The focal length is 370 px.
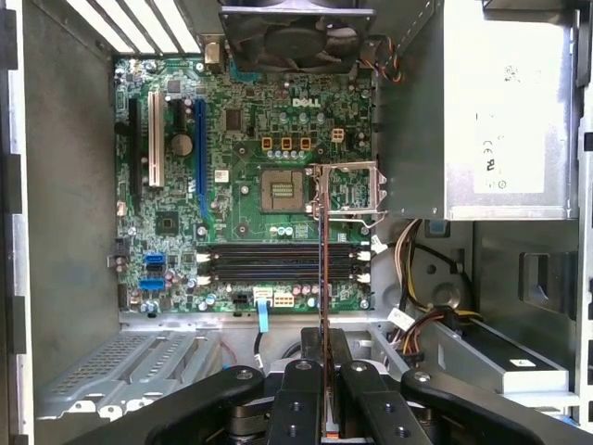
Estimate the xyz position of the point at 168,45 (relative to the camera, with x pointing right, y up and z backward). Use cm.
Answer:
(-11.5, 16.2, -32.5)

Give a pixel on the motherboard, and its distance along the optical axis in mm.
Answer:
(251, 139), 348 mm

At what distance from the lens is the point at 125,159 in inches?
13.59

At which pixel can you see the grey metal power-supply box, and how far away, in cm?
[505,111], 21.4 cm

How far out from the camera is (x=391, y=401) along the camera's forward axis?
0.302ft

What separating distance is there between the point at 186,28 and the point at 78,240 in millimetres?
191

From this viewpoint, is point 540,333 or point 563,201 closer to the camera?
point 563,201

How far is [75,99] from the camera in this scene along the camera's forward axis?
287 millimetres

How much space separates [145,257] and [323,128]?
0.208 m

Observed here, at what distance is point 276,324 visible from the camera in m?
0.370

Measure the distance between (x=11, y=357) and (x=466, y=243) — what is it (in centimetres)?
37.5

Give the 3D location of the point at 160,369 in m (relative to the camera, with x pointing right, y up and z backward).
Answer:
(-0.100, -0.105, -0.267)

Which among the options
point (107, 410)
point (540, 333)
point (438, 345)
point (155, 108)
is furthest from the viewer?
point (155, 108)

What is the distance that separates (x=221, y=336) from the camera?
14.54 inches

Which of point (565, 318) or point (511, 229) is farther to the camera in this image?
point (511, 229)

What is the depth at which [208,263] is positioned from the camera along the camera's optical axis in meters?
0.341

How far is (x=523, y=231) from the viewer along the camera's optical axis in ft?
0.911

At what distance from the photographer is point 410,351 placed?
34.1 centimetres

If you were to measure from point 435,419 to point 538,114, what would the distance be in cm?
19.6
